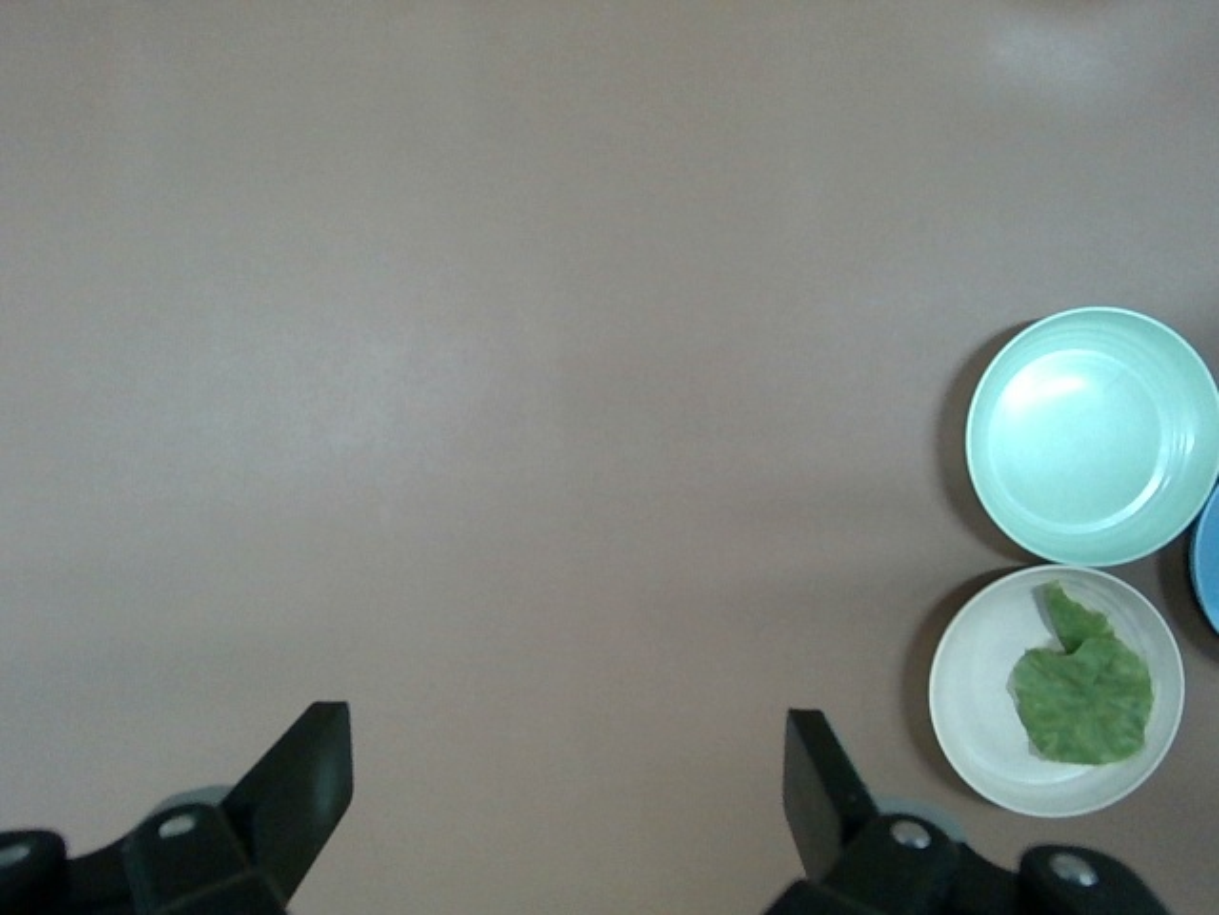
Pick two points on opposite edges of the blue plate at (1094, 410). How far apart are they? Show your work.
True size ≈ 19.7 cm
Opposite edges: (1092, 307), (1092, 565)
Size in pixels = 565 - 307 = 258 px
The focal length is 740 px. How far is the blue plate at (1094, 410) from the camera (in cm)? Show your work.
Distance from the camera = focal length × true size / size in pixels = 740 × 19.7 / 258 = 56.5 cm
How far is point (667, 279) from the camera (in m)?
0.575
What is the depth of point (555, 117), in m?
0.569
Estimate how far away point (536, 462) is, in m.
0.581
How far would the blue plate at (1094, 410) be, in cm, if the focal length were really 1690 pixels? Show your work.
Distance from the camera = focal length × true size / size in pixels = 1690 × 19.7 / 258 = 129.0 cm
